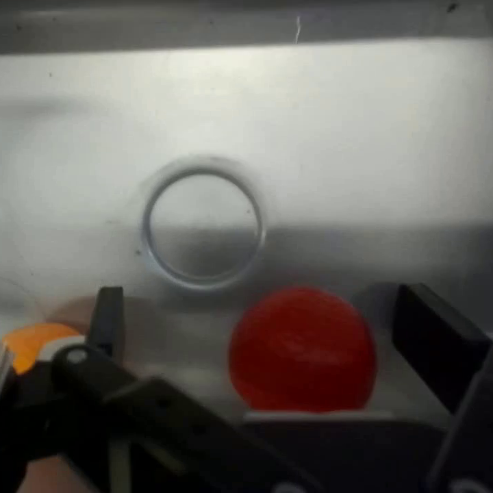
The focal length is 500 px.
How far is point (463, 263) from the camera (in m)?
0.164
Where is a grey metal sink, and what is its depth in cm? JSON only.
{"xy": [204, 103], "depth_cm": 16.6}
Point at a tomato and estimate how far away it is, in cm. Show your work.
Position in the image: (302, 350)
Edge pixels: (229, 349), (375, 349)
Size in the image = 375 − 229 = 146 px
Actual size ≈ 4.4 cm
Distance from the camera = focal length × actual size ÷ size in the image = 500 × 4.4 ÷ 146 = 15.1 cm
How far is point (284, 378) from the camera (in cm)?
14.8
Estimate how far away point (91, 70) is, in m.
0.170
